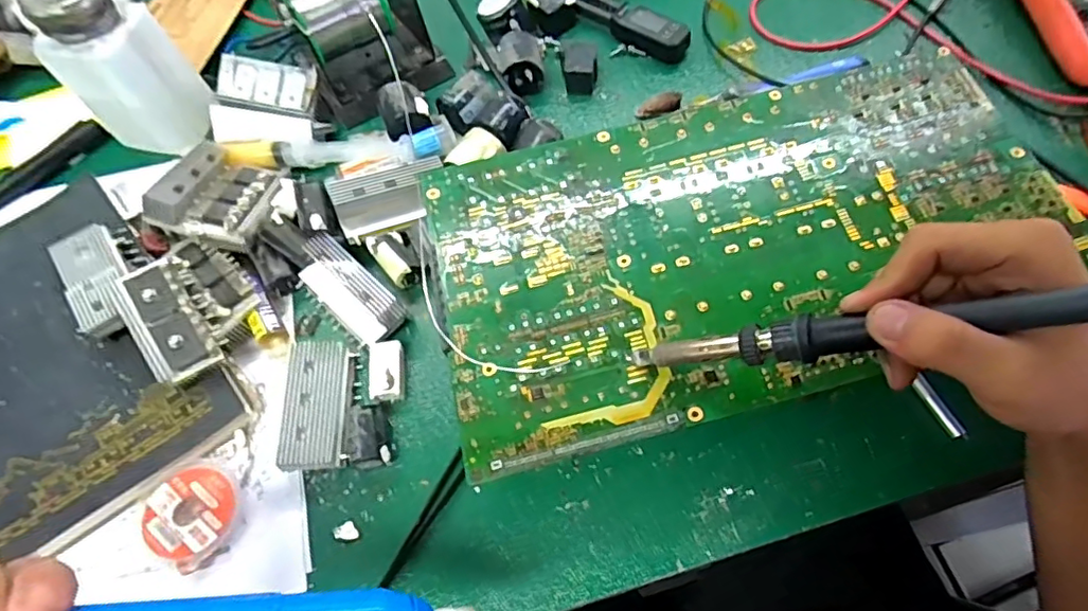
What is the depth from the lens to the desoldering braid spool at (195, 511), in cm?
30.3
